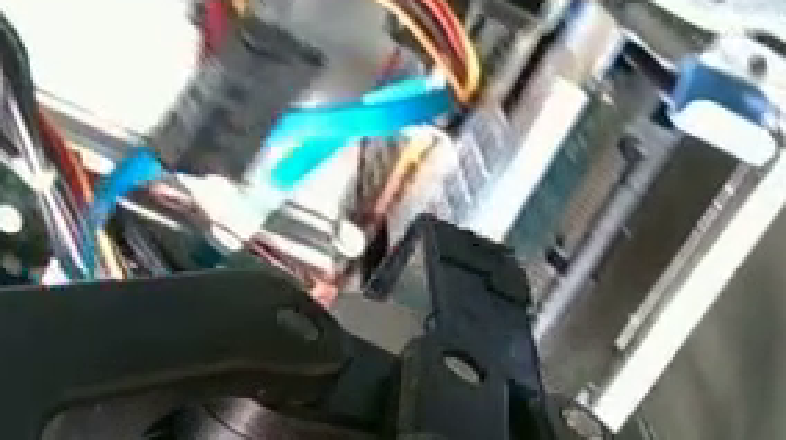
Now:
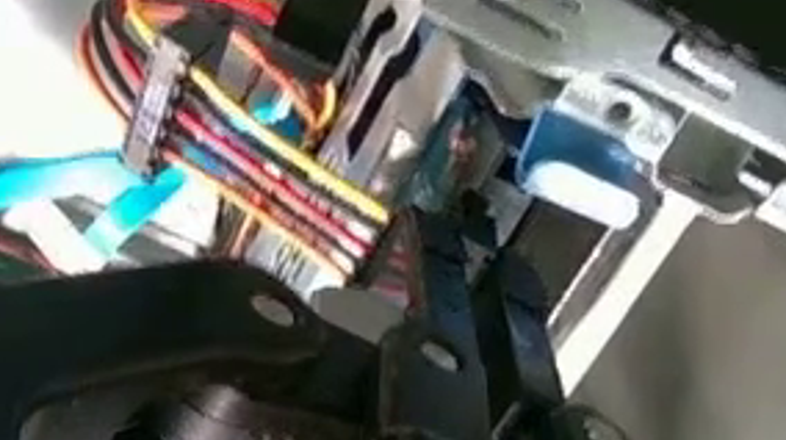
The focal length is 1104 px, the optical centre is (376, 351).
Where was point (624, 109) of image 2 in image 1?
[761, 63]
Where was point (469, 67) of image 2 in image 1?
[627, 31]
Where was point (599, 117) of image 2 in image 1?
[741, 69]
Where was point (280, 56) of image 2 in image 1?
[493, 8]
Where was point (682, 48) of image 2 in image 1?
out of view
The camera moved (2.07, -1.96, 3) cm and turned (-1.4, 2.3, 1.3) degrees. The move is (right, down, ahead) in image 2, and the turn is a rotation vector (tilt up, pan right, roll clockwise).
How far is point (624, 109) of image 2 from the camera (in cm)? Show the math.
In image 1: (761, 63)
Lens distortion: small
Without the rotation = (761, 63) rotated by (1.4, -2.3, -1.3) degrees = (708, 30)
Parallax in x = 708 − 624 = 84 px
Pixels from centre = 708 − 376 = 332 px
Depth = (focal length × move right − pixels from centre × move ahead) / parallax = (1104 × 2.07 − 332 × 3) / 84 = (2285.28 − 996) / 84 = 1289.28 / 84 = 15.3 cm
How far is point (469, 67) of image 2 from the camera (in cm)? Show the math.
In image 1: (627, 31)
Lens distortion: small
Without the rotation = (627, 31) rotated by (1.4, -2.3, -1.3) degrees = (575, -1)
Parallax in x = 575 − 469 = 106 px
Pixels from centre = 575 − 376 = 199 px
Depth = (focal length × move right − pixels from centre × move ahead) / parallax = (1104 × 2.07 − 199 × 3) / 106 = (2285.28 − 597) / 106 = 1688.28 / 106 = 15.9 cm
